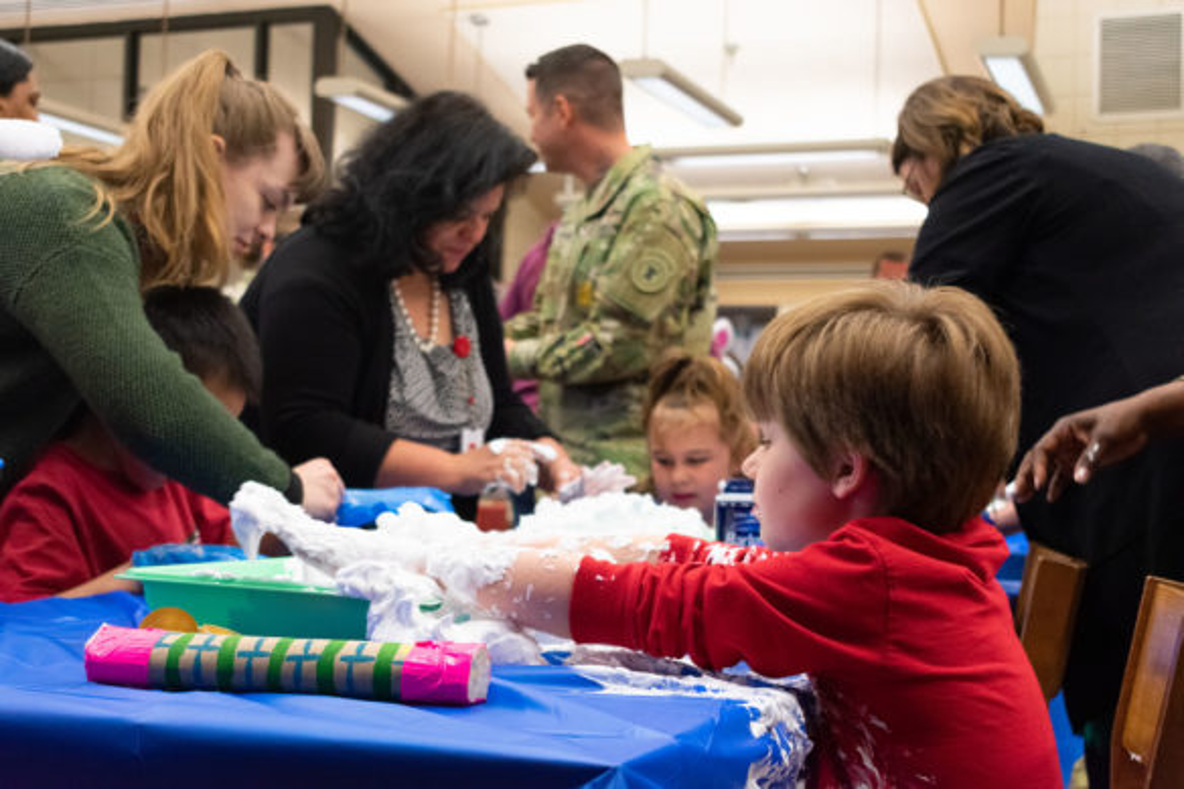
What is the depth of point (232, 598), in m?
1.078
